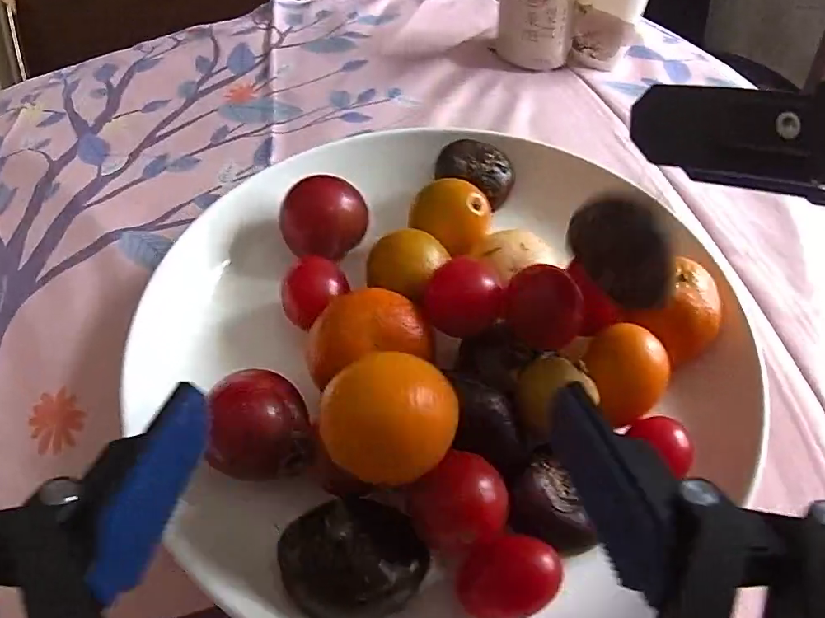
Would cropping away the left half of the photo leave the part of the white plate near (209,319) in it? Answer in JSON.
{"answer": "no"}
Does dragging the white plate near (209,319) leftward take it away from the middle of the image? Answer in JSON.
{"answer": "yes"}
